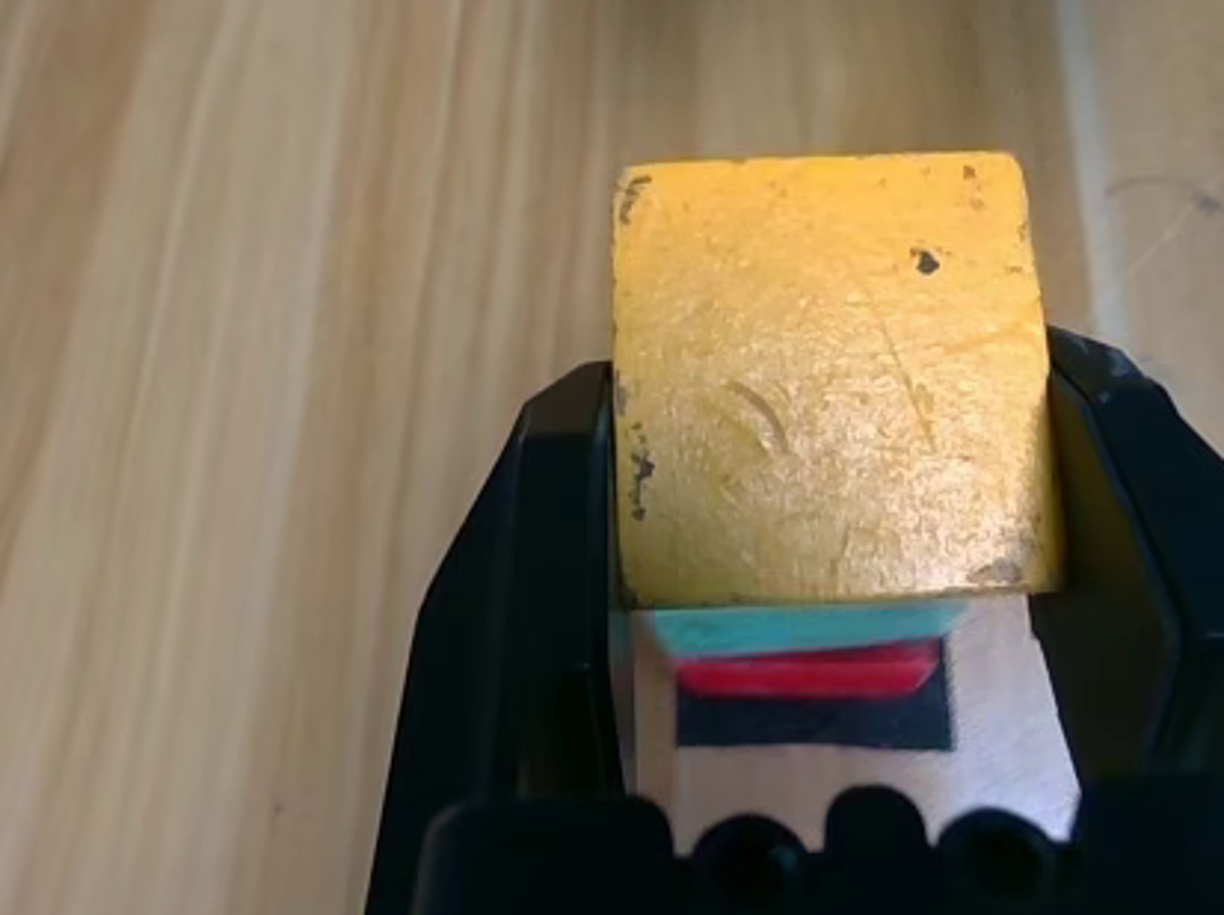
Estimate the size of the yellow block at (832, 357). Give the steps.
Physical size ≈ 4.0 cm
Edges: (825, 161), (841, 602)
Apparent size = √((841 - 825)² + (602 - 161)²) = 441 px
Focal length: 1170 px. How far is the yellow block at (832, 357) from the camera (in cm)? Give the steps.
Depth = focal length × physical size / apparent size = 1170 × 4.0 / 441 = 10.6 cm
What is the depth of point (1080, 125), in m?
0.248
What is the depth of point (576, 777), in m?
0.082
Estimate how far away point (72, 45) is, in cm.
28.9
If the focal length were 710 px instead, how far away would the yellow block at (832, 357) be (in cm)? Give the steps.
Depth = focal length × physical size / apparent size = 710 × 4.0 / 441 = 6.4 cm
